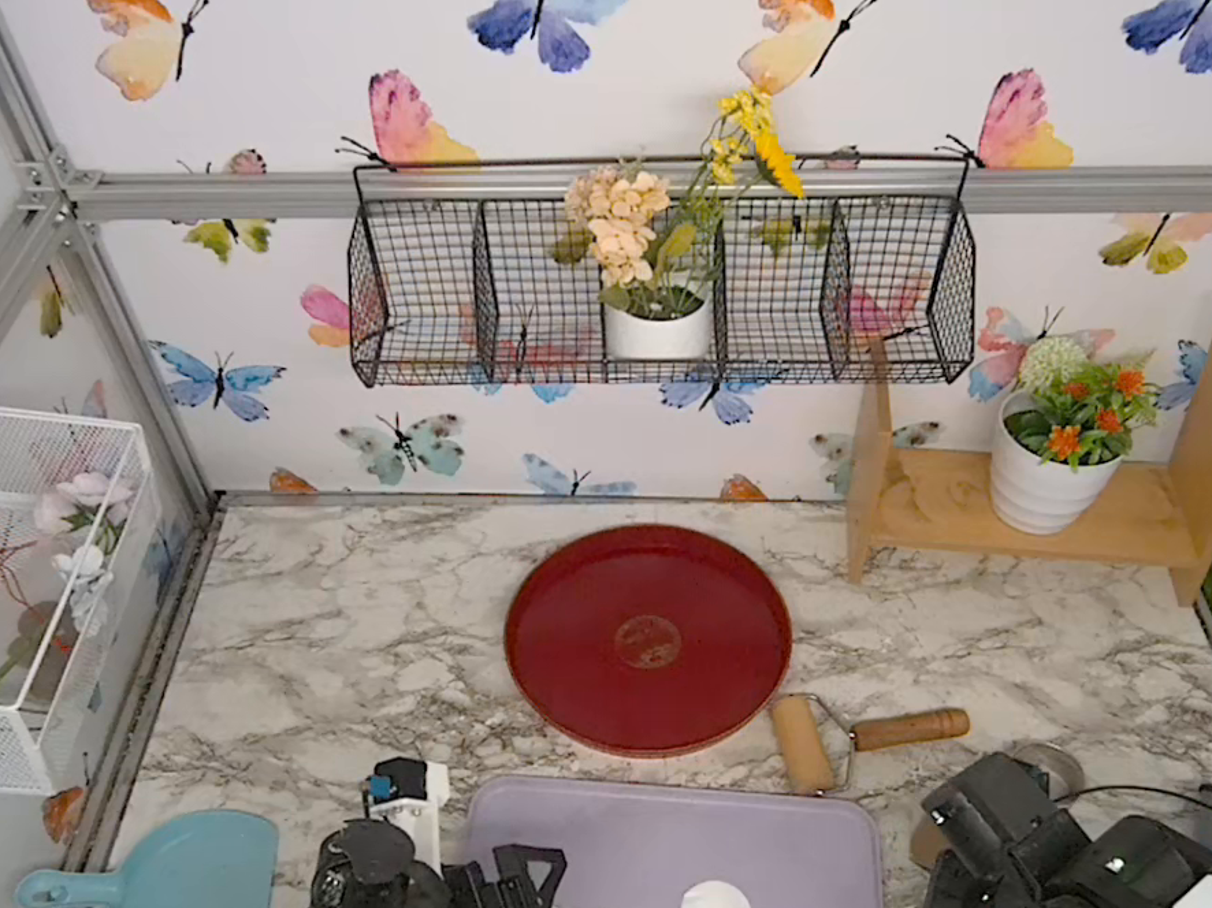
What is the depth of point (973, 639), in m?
1.108
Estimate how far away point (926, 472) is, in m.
1.175
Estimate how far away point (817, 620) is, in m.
1.127
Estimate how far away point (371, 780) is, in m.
0.723
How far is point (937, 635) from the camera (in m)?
1.114
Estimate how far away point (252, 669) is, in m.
1.082
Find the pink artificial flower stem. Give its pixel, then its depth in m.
(93, 501), 0.772 m
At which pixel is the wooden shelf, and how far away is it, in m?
(940, 505), 1.130 m
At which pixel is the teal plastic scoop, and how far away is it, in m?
(185, 890), 0.921 m
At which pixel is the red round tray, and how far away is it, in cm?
(643, 639), 110.5 cm
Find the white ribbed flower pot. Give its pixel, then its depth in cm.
(1032, 495), 105.9 cm
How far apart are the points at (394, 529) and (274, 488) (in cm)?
17.7
